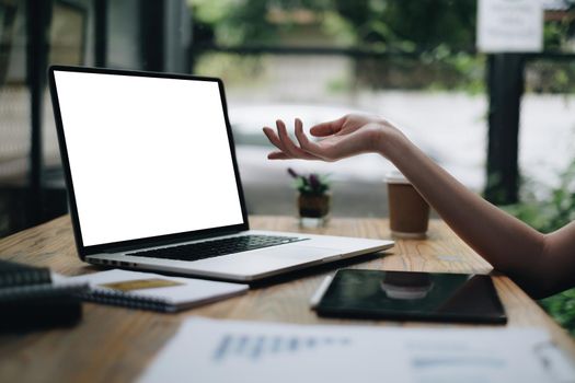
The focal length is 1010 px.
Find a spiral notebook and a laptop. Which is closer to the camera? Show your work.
Spiral notebook: pixel (154, 289), depth ≈ 118.8 cm
Laptop: pixel (168, 181), depth ≈ 151.4 cm
Compare the depths: 118.8 < 151.4
Closer to the camera: spiral notebook
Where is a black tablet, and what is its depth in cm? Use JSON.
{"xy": [412, 296], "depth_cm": 119.4}
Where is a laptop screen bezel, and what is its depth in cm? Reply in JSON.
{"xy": [70, 182], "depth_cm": 136.0}
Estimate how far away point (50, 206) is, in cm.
216.6
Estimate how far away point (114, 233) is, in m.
1.402
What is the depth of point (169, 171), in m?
1.521
